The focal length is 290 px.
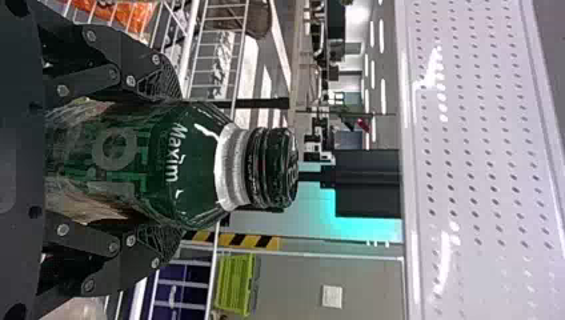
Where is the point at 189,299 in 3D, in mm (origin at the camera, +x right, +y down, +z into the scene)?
(-516, 748, 1530)

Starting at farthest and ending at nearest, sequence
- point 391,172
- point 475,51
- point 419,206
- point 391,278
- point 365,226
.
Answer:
1. point 365,226
2. point 391,278
3. point 391,172
4. point 475,51
5. point 419,206

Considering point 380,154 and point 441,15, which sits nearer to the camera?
point 441,15

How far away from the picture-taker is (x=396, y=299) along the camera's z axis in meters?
1.766

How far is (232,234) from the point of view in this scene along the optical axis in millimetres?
2066

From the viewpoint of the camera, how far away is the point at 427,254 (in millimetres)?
345

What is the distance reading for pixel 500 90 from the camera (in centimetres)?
39.2

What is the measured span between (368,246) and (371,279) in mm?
209

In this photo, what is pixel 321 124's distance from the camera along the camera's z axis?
880.1 centimetres

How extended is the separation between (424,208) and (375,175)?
0.958 metres

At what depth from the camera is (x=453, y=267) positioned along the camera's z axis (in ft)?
1.109

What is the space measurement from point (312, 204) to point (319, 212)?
74 mm

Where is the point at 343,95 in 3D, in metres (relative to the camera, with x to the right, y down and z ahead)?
(1.563, -1.763, 8.044)

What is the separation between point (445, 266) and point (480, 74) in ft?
0.875

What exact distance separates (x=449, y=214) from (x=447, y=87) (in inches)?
6.93

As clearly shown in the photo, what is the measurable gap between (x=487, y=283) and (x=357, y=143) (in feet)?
27.323

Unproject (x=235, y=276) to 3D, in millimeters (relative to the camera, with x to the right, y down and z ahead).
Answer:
(-301, 686, 1678)

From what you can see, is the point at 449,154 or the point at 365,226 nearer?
the point at 449,154

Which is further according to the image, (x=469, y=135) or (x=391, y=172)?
(x=391, y=172)

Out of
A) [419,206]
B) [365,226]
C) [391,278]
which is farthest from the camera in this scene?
[365,226]

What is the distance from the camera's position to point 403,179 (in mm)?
374

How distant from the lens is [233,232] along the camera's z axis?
208.5 cm

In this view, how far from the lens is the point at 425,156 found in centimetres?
37.9
